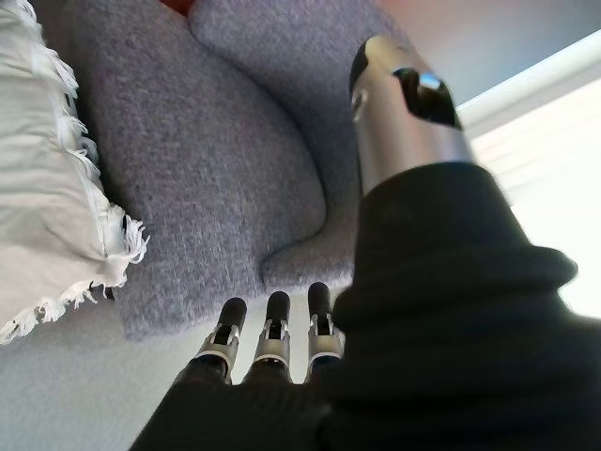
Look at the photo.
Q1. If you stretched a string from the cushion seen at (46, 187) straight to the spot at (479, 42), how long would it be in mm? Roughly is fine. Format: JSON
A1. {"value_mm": 1123}

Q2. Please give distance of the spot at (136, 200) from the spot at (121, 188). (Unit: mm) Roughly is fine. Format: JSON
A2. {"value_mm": 34}

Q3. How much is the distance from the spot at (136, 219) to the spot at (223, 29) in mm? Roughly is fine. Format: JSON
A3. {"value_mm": 493}

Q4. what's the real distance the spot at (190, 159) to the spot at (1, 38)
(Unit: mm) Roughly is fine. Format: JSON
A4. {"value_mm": 272}

